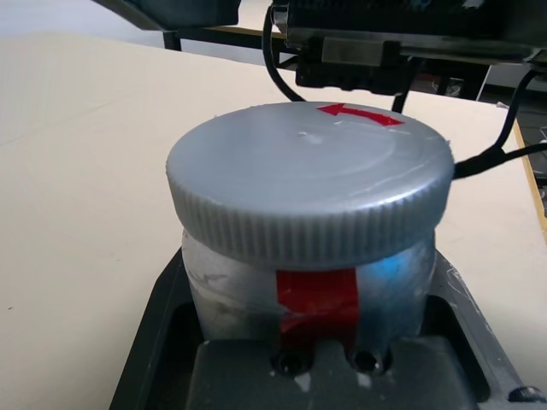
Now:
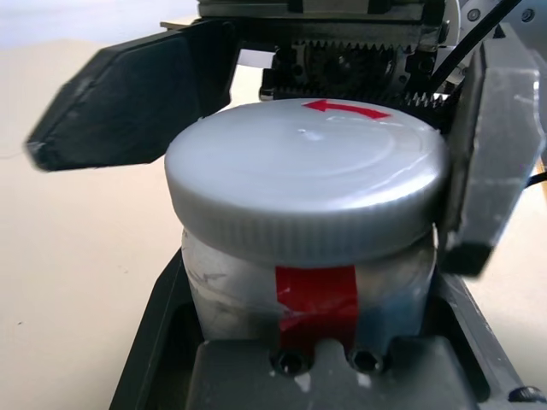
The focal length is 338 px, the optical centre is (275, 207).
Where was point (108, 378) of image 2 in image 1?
[108, 347]
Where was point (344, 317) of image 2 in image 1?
on the gripper
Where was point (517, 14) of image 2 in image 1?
out of view
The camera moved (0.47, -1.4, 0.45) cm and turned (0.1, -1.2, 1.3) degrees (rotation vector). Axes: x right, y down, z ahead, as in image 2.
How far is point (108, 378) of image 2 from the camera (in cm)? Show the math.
Same point in image 1: (108, 347)
Lens distortion: small
Without the rotation = (108, 347) rotated by (-0.1, 1.2, -1.3) degrees = (120, 350)
Shift in y = 350 − 378 = -28 px
Pixels from centre = 350 − 207 = 143 px
Depth = (focal length × move down − pixels from centre × move ahead) / shift = (338 × (-1.4) − 143 × 0.45) / (-28) = (-473.2 − 64.35) / (-28) = -537.55 / (-28) = 19.2 cm
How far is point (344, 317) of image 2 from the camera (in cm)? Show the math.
Same point in image 1: it moves with the camera, so can't triangulate
Depth ≈ 6.8 cm
